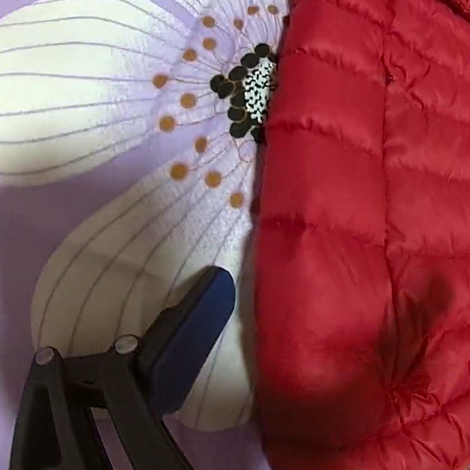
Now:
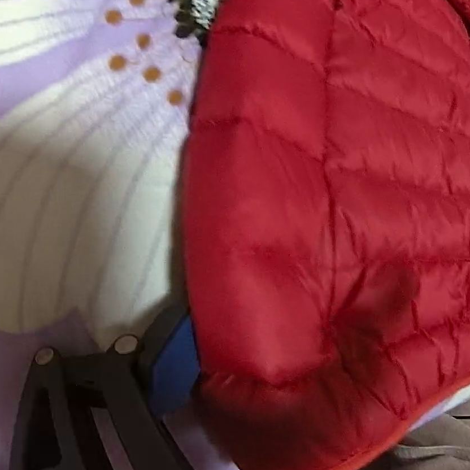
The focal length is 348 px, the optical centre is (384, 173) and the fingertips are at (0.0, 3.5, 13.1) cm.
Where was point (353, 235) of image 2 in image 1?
[414, 313]
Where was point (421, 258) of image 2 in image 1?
out of view
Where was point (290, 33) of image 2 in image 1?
[345, 121]
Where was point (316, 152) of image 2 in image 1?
[378, 240]
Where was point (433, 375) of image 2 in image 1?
out of view
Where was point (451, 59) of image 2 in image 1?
out of view
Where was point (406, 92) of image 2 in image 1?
[461, 161]
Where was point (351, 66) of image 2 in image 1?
[406, 144]
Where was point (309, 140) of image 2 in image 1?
[371, 230]
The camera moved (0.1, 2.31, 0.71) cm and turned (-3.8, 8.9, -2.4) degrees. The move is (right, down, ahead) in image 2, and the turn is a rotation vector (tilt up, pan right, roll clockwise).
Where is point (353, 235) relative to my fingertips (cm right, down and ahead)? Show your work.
Same point in image 1: (414, 313)
Lens distortion: too large to triangulate
Depth ~ 11.8 cm
Right of the camera = (x - centre x) * depth / focal length = (353 - 384) * 11.8 / 348 = -1.1 cm
Down from the camera = (y - centre y) * depth / focal length = (235 - 173) * 11.8 / 348 = 2.1 cm
Offset = (right, down, depth) - fingertips = (-1.1, 2.1, 11.8) - (0.0, 3.5, 13.1) = (-1.1, -1.4, -1.3) cm
Would closing now pinch that exact spot? maybe
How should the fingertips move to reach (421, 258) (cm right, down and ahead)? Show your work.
Same point in image 1: out of view, so can't triangulate
Depth ~ 14.8 cm
Right of the camera = (x - centre x) * depth / focal length = (421 - 384) * 14.8 / 348 = 1.6 cm
Down from the camera = (y - centre y) * depth / focal length = (258 - 173) * 14.8 / 348 = 3.6 cm
Offset = (right, down, depth) - fingertips = (1.6, 3.6, 14.8) - (0.0, 3.5, 13.1) = (1.6, 0.1, 1.7) cm
Would closing now pinch that exact spot? no
